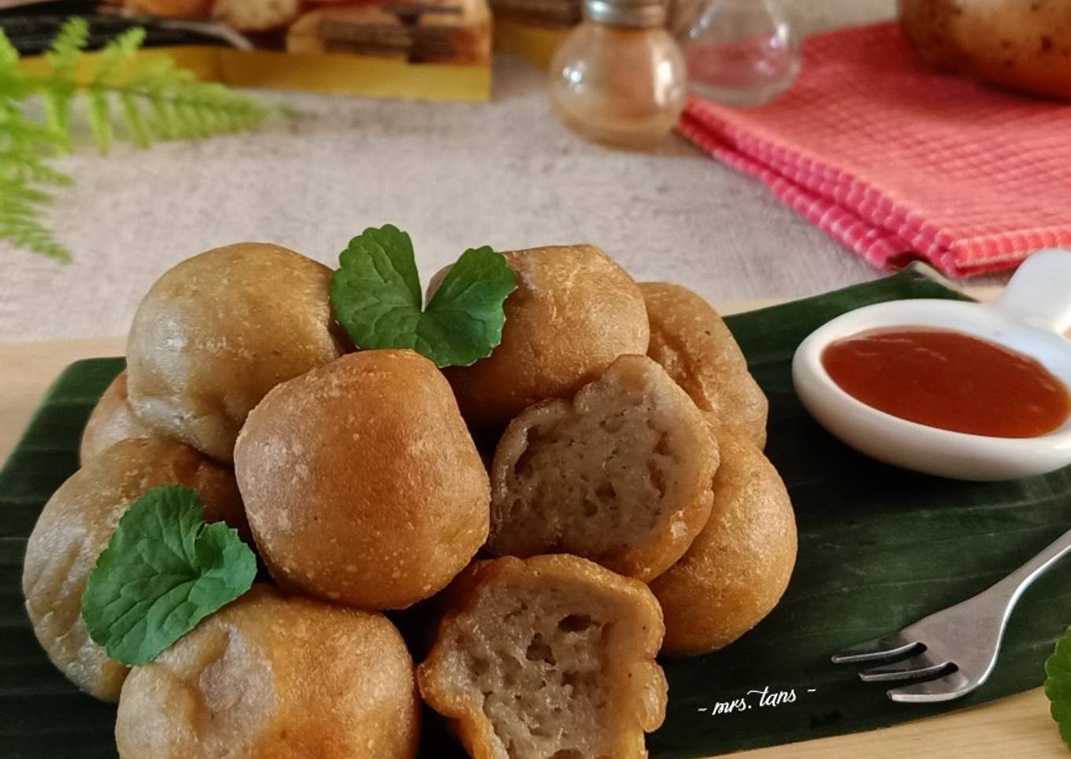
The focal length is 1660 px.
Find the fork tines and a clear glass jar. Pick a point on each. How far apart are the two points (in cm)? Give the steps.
Fork tines: at (905, 669), depth ~ 28.1 cm
Clear glass jar: at (619, 83), depth ~ 50.9 cm
Offset across the image ~ 14.5 cm
Depth offset = 50.9 - 28.1 = 22.8 cm
Total distance = sqrt(offset across the image**2 + depth offset**2) = sqrt(14.5**2 + 22.8**2) = 27.0 cm
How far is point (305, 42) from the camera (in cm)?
56.0
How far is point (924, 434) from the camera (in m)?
0.321
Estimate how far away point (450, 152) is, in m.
0.545
